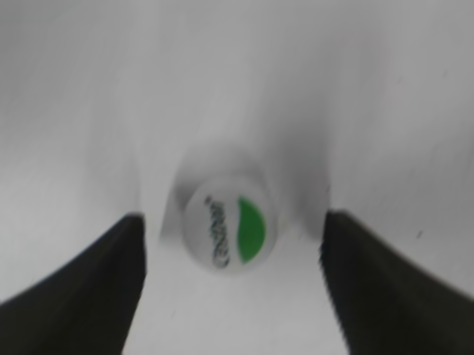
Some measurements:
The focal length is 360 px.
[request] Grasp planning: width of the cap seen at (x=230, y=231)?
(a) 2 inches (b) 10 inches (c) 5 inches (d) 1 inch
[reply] (d)
